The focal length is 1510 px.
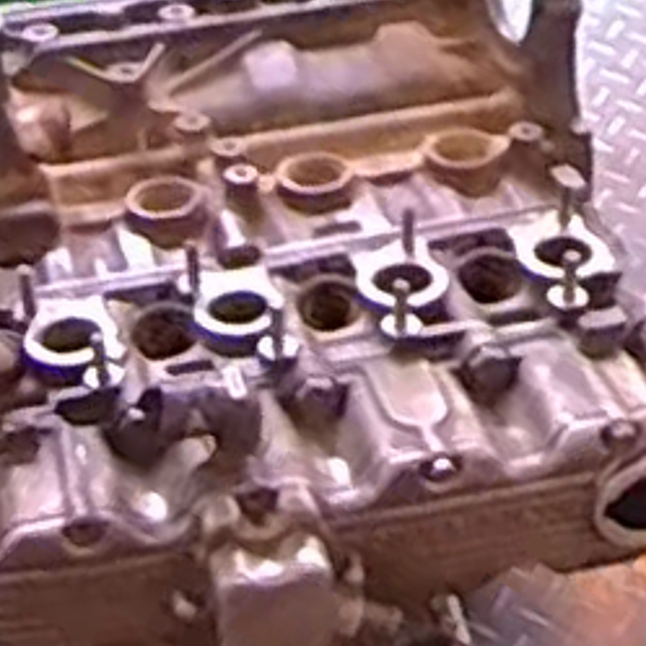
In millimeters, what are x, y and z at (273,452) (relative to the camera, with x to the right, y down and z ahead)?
(-25, 65, 757)

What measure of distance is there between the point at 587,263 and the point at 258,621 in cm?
27.9

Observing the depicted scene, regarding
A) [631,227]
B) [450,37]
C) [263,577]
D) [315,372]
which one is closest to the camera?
[263,577]

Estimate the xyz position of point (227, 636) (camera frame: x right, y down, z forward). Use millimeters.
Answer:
(-48, 157, 748)

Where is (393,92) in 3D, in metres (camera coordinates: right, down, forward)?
(0.046, -0.153, 1.023)

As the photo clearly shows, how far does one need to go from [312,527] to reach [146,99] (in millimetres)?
363

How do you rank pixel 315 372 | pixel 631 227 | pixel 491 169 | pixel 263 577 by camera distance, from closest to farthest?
1. pixel 263 577
2. pixel 315 372
3. pixel 491 169
4. pixel 631 227

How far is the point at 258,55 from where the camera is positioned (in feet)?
3.345

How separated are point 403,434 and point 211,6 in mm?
419

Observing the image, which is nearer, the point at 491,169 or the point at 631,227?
the point at 491,169

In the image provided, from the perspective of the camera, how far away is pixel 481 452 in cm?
75.7

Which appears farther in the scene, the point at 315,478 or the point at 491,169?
the point at 491,169

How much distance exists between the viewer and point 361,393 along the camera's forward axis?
2.581ft

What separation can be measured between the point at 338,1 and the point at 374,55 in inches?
2.02

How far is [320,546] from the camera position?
28.90 inches

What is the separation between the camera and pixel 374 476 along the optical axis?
0.750m

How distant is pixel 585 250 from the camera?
0.867 meters

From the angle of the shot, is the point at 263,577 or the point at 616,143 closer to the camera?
the point at 263,577

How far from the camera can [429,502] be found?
75.1 centimetres

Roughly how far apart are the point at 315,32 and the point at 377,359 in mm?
325

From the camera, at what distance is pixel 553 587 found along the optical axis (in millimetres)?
1120

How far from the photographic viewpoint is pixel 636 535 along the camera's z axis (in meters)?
0.802

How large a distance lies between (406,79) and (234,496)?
39.9cm
